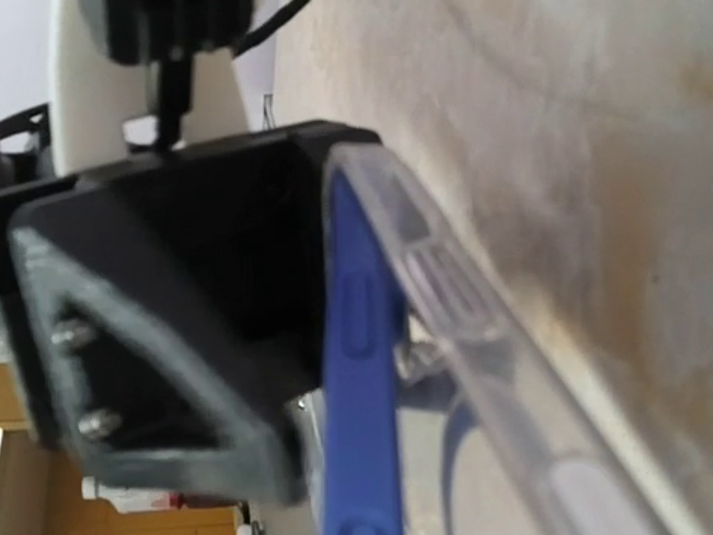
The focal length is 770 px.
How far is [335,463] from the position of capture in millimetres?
70

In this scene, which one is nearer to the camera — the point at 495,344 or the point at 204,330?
the point at 495,344

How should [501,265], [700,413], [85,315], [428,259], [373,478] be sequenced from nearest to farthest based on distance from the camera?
[373,478]
[428,259]
[700,413]
[85,315]
[501,265]

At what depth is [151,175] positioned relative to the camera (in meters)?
0.161

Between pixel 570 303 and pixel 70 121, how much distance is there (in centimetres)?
13.1

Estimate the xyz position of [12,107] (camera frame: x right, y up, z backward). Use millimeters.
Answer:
(-332, 157, -702)

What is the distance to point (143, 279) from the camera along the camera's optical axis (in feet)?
0.443

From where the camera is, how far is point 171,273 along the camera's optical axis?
0.137 m

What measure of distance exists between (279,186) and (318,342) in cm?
3.9

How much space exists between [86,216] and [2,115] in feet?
2.123

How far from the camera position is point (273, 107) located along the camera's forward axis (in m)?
0.688

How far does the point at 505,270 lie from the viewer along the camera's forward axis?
8.28 inches

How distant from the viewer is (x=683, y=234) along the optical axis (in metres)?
0.133

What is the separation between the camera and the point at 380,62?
332mm

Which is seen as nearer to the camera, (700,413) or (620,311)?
(700,413)

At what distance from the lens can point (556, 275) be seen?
0.597 feet

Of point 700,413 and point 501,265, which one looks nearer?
point 700,413

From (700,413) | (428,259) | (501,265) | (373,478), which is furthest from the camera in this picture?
(501,265)

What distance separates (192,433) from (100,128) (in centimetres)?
8.6

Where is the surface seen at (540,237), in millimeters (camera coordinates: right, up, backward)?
(46, 8, -190)

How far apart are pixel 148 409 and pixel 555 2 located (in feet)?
0.437

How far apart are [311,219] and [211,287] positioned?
0.094 feet

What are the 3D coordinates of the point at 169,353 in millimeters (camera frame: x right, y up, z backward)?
(-32, -15, -130)
